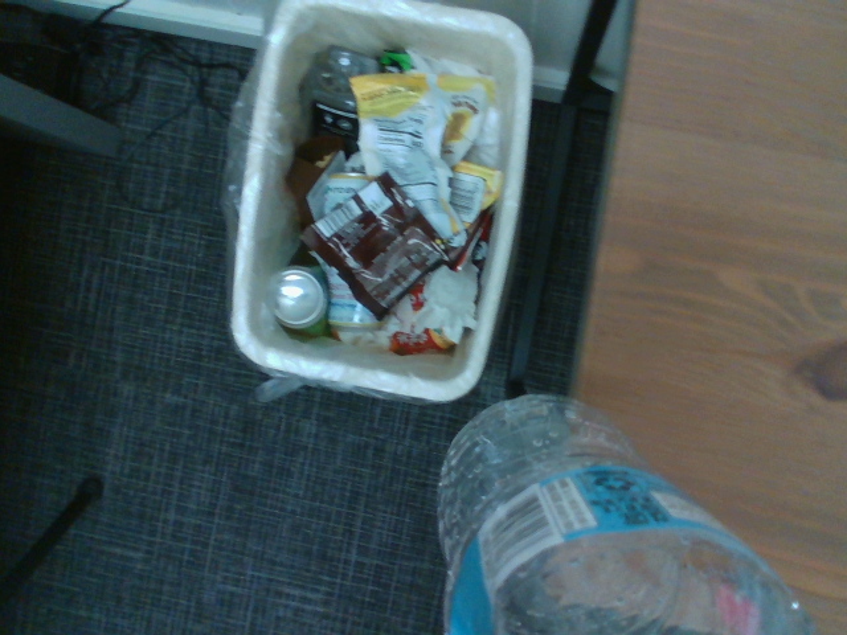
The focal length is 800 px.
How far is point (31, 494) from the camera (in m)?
1.08
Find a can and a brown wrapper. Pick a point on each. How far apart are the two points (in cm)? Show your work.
Can: pixel (298, 298), depth ≈ 70.4 cm
Brown wrapper: pixel (377, 238), depth ≈ 71.2 cm
Difference across the image ≈ 8.7 cm
Depth difference = 71.2 - 70.4 = 0.8 cm
Straight-line distance = √(difference across the image² + depth difference²) = √(8.7² + 0.8²) = 8.7 cm
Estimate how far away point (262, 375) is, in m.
1.05
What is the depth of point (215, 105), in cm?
104.2
